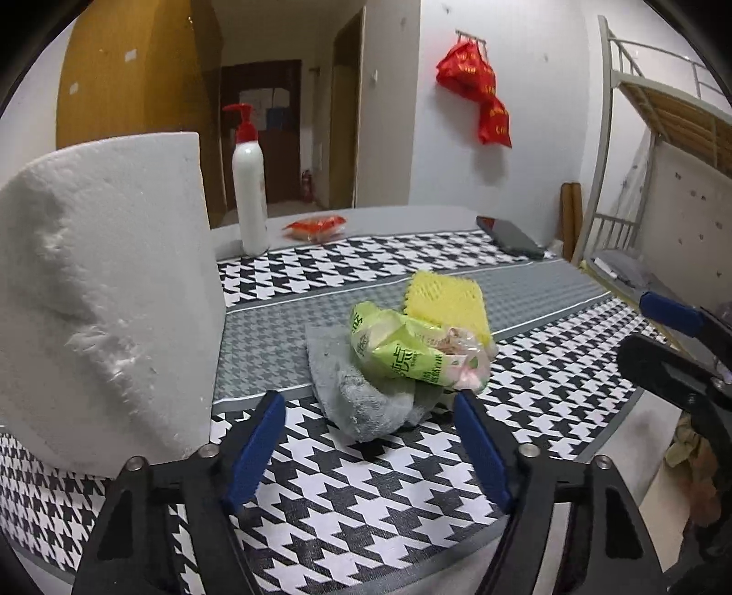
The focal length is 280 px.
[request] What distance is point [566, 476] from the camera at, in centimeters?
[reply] The range from the camera to point [566, 476] is 6 cm.
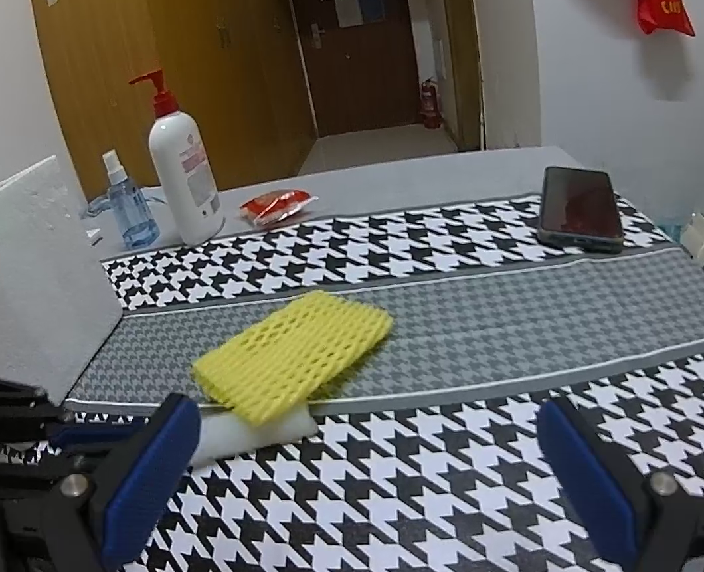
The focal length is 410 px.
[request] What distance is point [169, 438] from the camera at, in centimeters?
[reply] The range from the camera to point [169, 438] is 9 cm.
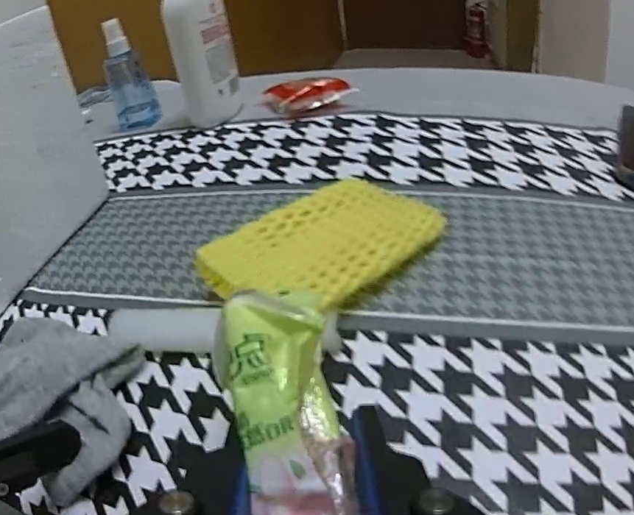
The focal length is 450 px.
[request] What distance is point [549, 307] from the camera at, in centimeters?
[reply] The range from the camera to point [549, 307] is 19 cm.
